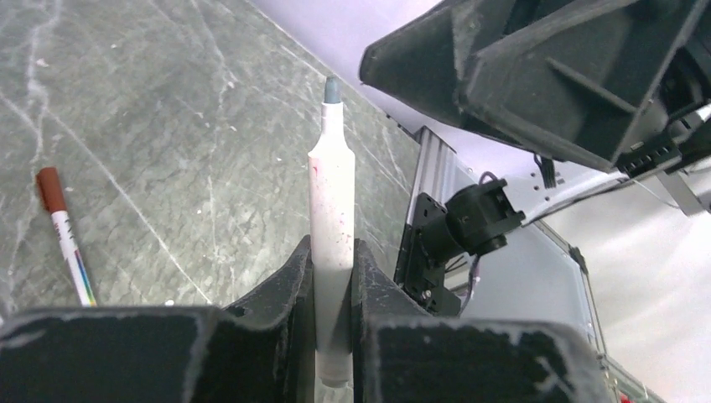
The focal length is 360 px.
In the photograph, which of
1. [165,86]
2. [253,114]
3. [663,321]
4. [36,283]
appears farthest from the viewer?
[663,321]

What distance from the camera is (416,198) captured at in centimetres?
61.0

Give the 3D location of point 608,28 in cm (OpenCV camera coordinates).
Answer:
(8.9, -6.1, 12.5)

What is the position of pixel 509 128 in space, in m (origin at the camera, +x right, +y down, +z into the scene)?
(0.048, -0.024, 0.113)

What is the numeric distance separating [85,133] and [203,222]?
135 mm

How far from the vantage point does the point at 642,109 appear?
0.133m

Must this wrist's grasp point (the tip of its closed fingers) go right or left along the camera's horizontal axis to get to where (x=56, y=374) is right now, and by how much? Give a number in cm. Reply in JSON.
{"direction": "left", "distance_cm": 2.0}

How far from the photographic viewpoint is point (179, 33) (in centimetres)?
47.3

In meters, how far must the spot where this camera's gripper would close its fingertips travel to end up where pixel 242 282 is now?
0.245

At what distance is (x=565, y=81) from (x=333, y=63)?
630mm

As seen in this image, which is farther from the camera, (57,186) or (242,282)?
(242,282)

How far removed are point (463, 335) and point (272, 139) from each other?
1.553 feet

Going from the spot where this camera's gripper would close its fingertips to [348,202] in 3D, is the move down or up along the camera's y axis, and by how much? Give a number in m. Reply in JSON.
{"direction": "up", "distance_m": 0.018}

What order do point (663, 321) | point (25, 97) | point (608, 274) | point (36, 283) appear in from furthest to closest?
1. point (663, 321)
2. point (608, 274)
3. point (25, 97)
4. point (36, 283)

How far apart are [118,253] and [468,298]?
45.1 centimetres

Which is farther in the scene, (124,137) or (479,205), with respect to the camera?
(479,205)

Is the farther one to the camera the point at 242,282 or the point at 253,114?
the point at 253,114

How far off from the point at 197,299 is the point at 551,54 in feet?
1.074

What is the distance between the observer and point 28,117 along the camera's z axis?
1.041 ft

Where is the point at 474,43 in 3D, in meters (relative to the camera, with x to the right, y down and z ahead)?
(0.055, -0.073, 0.164)

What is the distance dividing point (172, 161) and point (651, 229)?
122.8 centimetres

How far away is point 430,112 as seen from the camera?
0.165 m

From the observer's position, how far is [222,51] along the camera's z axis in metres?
0.505

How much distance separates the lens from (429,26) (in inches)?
5.72

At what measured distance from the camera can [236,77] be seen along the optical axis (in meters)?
0.498

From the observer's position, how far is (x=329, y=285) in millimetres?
104

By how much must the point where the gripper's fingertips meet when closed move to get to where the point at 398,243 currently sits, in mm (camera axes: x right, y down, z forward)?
(71, 40, 383)
